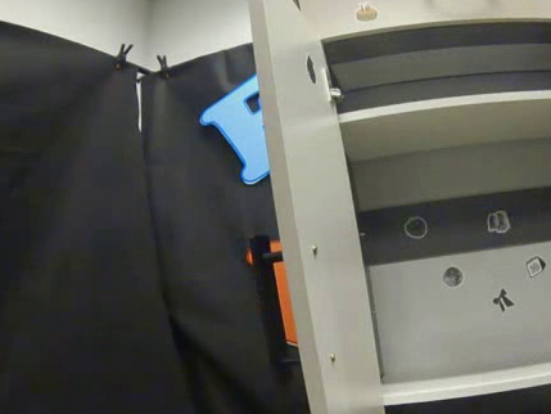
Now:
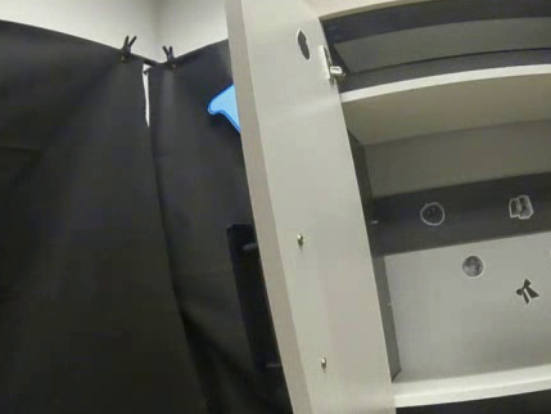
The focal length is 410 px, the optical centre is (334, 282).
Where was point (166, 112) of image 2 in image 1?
[158, 121]
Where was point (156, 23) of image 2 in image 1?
[148, 31]
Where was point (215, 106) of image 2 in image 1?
[207, 117]
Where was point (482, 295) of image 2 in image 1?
[461, 303]
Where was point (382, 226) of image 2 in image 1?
[368, 239]
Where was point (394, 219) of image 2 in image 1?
[379, 231]
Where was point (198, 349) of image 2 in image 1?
[185, 354]
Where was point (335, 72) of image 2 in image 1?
[335, 94]
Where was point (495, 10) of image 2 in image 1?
[484, 37]
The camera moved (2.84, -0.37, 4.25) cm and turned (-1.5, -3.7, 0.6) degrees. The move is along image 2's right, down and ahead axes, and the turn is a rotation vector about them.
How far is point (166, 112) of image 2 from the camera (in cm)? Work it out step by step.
In image 1: (158, 121)
Lens distortion: too large to triangulate
Estimated depth: about 99.3 cm
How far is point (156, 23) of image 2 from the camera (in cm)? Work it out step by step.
In image 1: (148, 31)
Lens distortion: too large to triangulate
Estimated depth: about 141.7 cm
